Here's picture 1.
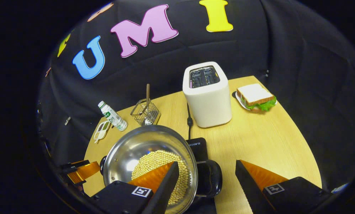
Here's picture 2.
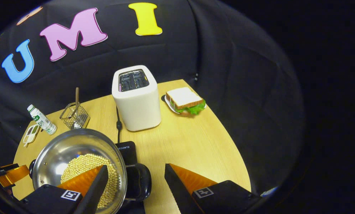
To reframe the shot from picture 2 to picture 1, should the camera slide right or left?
Left.
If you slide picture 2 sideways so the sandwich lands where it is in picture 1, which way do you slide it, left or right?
Right.
